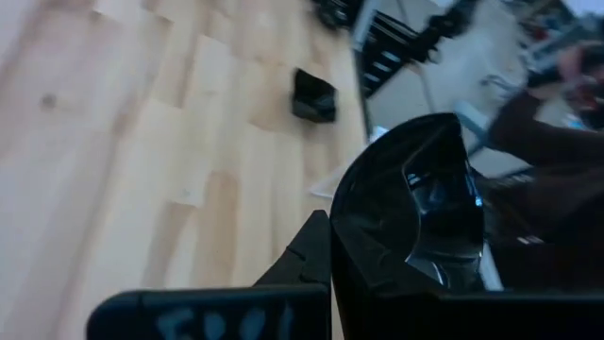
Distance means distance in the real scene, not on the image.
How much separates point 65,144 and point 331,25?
1.725ft

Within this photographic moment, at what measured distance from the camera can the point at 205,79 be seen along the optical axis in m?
0.410

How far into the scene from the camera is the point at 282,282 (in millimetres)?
60

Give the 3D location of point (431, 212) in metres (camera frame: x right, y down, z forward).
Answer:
(0.058, 0.018, 0.138)

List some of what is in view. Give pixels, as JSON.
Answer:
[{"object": "plate", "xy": [411, 212]}]

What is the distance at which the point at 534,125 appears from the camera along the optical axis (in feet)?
2.410

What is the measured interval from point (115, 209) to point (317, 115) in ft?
0.975

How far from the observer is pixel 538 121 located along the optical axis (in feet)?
2.387

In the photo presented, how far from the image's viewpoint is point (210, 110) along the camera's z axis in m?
0.395

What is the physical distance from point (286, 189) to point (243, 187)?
0.192ft

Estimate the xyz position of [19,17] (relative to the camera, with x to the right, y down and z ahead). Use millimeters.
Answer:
(-301, -164, 321)

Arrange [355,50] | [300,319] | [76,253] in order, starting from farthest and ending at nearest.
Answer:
1. [355,50]
2. [76,253]
3. [300,319]

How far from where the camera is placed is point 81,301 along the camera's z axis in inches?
9.88

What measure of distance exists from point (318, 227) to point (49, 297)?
27.0 centimetres

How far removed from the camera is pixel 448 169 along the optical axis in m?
0.138

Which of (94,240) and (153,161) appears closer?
(94,240)

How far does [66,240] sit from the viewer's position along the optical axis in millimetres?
263

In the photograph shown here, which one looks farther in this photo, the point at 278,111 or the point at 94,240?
the point at 278,111
